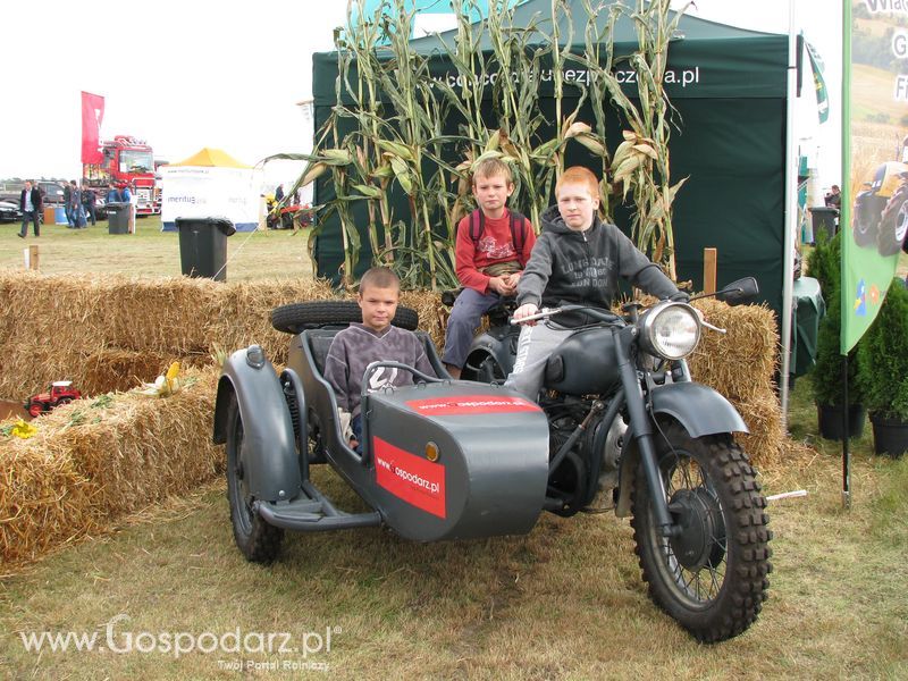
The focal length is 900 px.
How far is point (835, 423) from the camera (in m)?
5.695
